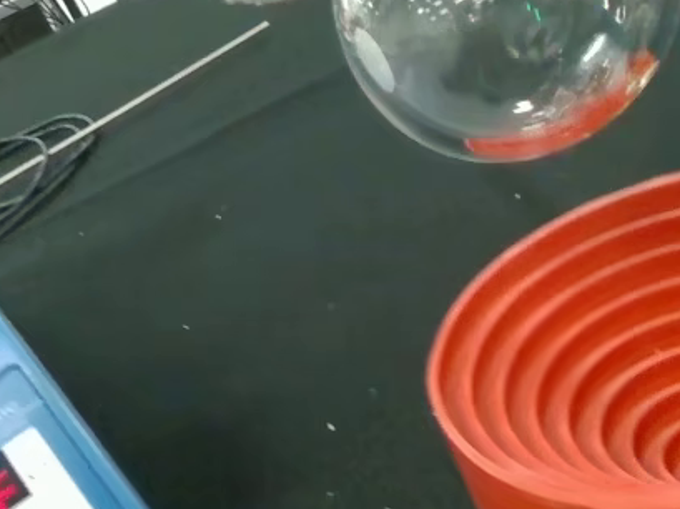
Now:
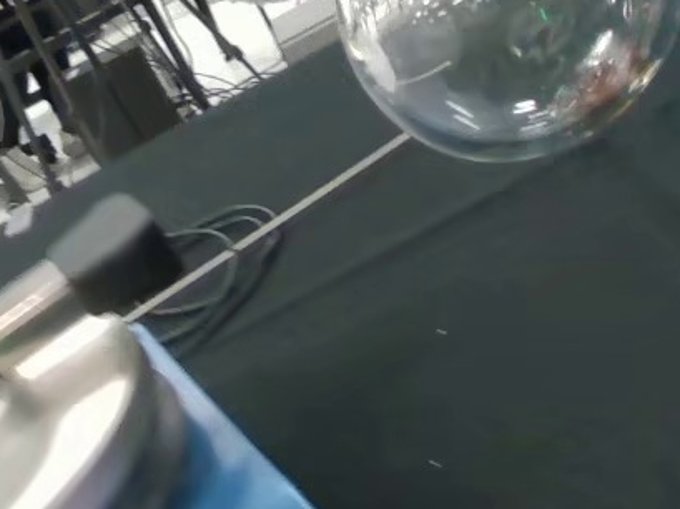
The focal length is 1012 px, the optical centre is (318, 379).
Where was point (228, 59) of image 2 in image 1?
hidden
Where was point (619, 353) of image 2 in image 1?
[358, 223]
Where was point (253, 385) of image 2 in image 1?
[38, 268]
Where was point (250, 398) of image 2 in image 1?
[32, 280]
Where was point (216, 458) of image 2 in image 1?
out of view
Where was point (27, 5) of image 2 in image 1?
out of view
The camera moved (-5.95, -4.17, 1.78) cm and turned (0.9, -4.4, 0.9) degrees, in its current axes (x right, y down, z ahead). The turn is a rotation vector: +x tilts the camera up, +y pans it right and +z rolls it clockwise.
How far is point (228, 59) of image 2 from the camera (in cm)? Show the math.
Same point in image 1: hidden, so can't triangulate
Depth ≈ 315.6 cm
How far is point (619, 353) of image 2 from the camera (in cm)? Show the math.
Same point in image 1: (358, 223)
Lens distortion: small
With the camera's turn undone = (358, 223) rotated by (-0.9, 4.4, -0.9) degrees = (434, 237)
Parallax in x = 434 − 619 = -185 px
Pixels from centre = 434 − 318 = 116 px
Depth = (focal length × move right − pixels from centre × move ahead) ÷ parallax = (1012 × (-5.95) − 116 × 1.78) ÷ (-185) = (-6021.4 − 206.48) ÷ (-185) = -6227.88 ÷ (-185) = 33.7 cm
